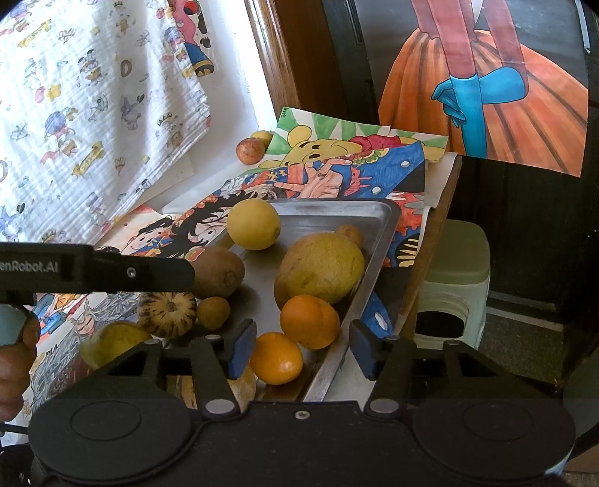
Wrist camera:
- Which has the larger distance to the camera, the spot at x=352, y=229 or the large tan fruit near x=318, y=268?
- The spot at x=352, y=229
- Which has the larger distance to the camera, the spot at x=216, y=183 or the metal tray near x=330, y=212?
- The spot at x=216, y=183
- Which has the larger distance to the camera, the striped fruit near x=167, y=309 or the yellow lemon near x=254, y=224?
- The yellow lemon
- Which has the larger distance to the camera, the patterned cloth near x=94, y=112 or the spot at x=494, y=135?
- The spot at x=494, y=135
- Which has the larger distance to the camera, the red apple near x=250, y=151 or the spot at x=287, y=255?
- The red apple near x=250, y=151
- Which has the larger distance to the camera, the spot at x=85, y=237 or the pale green stool near x=455, y=281?
- The pale green stool near x=455, y=281
- Give the depth of the spot at x=138, y=146 relative to the camera. Answer in centimetres.
- 42.8 cm
- Distance of the spot at x=477, y=315 from the lens? Answer in centimetres.
- 59.5 cm
